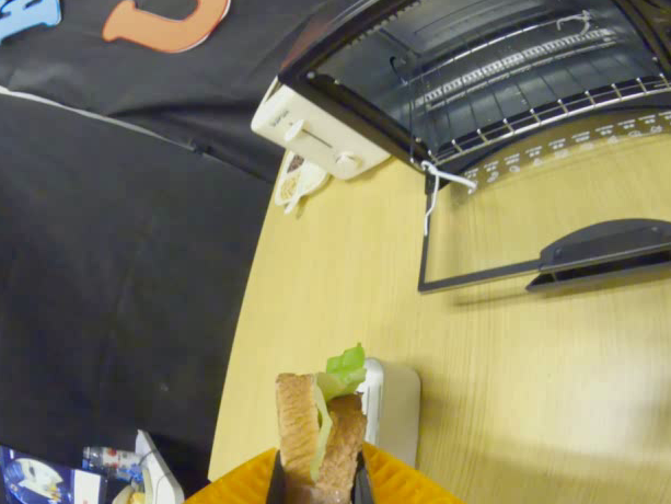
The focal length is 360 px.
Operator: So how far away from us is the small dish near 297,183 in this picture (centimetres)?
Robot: 58.5 centimetres
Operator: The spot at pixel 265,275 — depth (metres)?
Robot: 0.576 metres
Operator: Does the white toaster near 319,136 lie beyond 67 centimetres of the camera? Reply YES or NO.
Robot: NO
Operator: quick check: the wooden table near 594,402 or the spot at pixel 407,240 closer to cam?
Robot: The wooden table near 594,402
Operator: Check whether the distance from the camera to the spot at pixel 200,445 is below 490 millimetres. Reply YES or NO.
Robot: NO
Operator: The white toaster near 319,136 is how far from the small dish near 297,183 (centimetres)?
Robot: 20.1 centimetres
